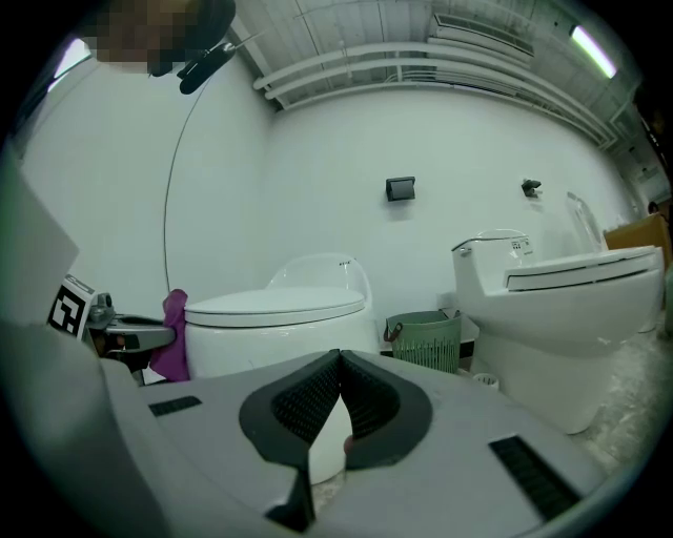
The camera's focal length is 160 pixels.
> Give me the range from the camera to the toilet at column 276, row 325. Measure in metres. Leave out the unit.
0.176
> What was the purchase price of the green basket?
The price of the green basket cannot be determined from the photo.
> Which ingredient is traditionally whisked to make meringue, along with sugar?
Egg whites
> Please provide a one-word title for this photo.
Toilets
> Which one is more distant from the lens: the spot at column 252, row 273 or the spot at column 443, row 232?
spot at column 252, row 273
> What's the distance between the toilet at column 276, row 325 and the spot at column 460, row 369? Measure in metres. Leave out the unit.
0.886
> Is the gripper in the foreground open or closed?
The gripper appears closed, with the tips of its black fingers meeting.
> Is the spot at column 381, row 190 more distant from the camera than 0.5 meters? (yes/no)
Yes.
